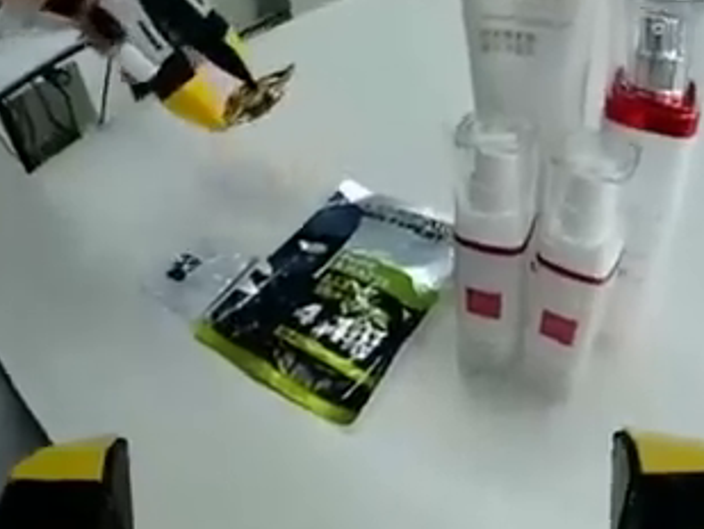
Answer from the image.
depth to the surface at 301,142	431 millimeters
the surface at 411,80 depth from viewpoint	499 millimeters
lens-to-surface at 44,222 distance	420 millimeters
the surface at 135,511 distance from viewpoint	195 millimeters
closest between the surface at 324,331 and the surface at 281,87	The surface at 324,331
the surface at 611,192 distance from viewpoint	137 millimeters
